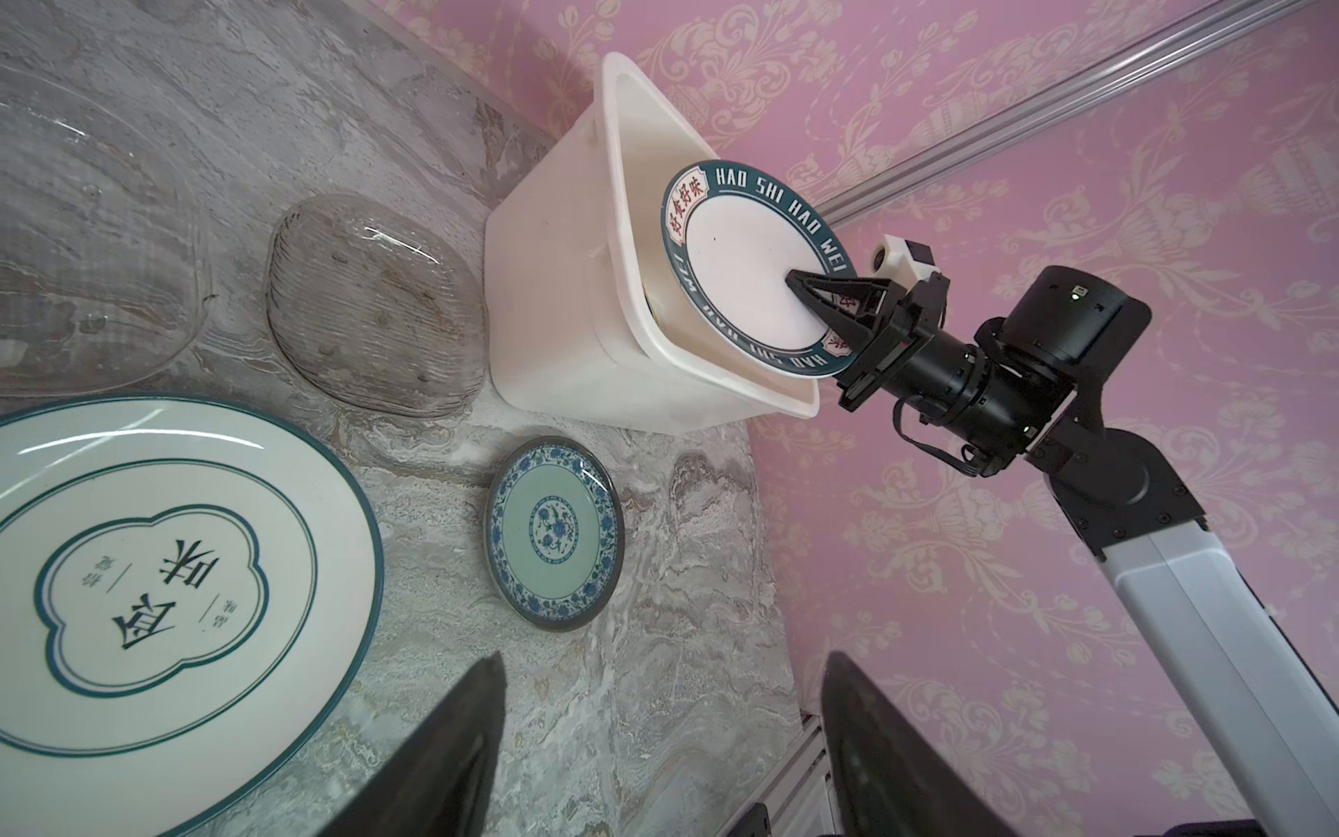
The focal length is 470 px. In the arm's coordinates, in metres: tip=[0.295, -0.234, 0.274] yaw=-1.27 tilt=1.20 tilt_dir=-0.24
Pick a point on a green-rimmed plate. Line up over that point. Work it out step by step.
Green-rimmed plate: at (173, 579)
Where the gripper would land: (238, 671)
Offset right in the image: about -0.037 m
Offset up in the image: about 0.037 m
Image right, in the arm's axes = (cos(yaw), sin(yaw)) = (cos(-1.27), sin(-1.27)) = (0.296, -0.955)
Image up, in the arm's axes = (-sin(yaw), cos(yaw)) = (0.955, 0.296)
Move = offset right * image right + offset up * image up = -0.037 * (0.296, -0.955) + 0.037 * (0.955, 0.296) = (0.024, 0.046) m
Target = tip + move = (0.295, -0.234) + (0.024, 0.046) = (0.319, -0.188) m
Distance to move = sqrt(0.024^2 + 0.046^2) = 0.052 m
Lined up before moving (within 0.02 m)? 0.052 >= 0.02, so no
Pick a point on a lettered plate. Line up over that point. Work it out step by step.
Lettered plate: at (740, 276)
Where the gripper would land: (238, 671)
Offset right in the image: about 0.168 m
Offset up in the image: about 0.240 m
Image right, in the arm's axes = (cos(yaw), sin(yaw)) = (cos(-1.27), sin(-1.27)) = (0.296, -0.955)
Image up, in the arm's axes = (-sin(yaw), cos(yaw)) = (0.955, 0.296)
Move = offset right * image right + offset up * image up = 0.168 * (0.296, -0.955) + 0.240 * (0.955, 0.296) = (0.279, -0.089) m
Target = tip + move = (0.295, -0.234) + (0.279, -0.089) = (0.574, -0.323) m
Distance to move = sqrt(0.279^2 + (-0.089)^2) = 0.293 m
Lined up before moving (within 0.02 m)? 0.293 >= 0.02, so no
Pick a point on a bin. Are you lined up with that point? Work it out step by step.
Bin: at (551, 304)
Where the gripper would land: (238, 671)
Offset right in the image: about 0.091 m
Offset up in the image: about 0.224 m
Image right, in the arm's axes = (cos(yaw), sin(yaw)) = (cos(-1.27), sin(-1.27)) = (0.296, -0.955)
Image up, in the arm's axes = (-sin(yaw), cos(yaw)) = (0.955, 0.296)
Move = offset right * image right + offset up * image up = 0.091 * (0.296, -0.955) + 0.224 * (0.955, 0.296) = (0.241, -0.021) m
Target = tip + move = (0.295, -0.234) + (0.241, -0.021) = (0.536, -0.255) m
Distance to move = sqrt(0.241^2 + (-0.021)^2) = 0.242 m
Lined up (within 0.02 m)? 0.242 >= 0.02, so no
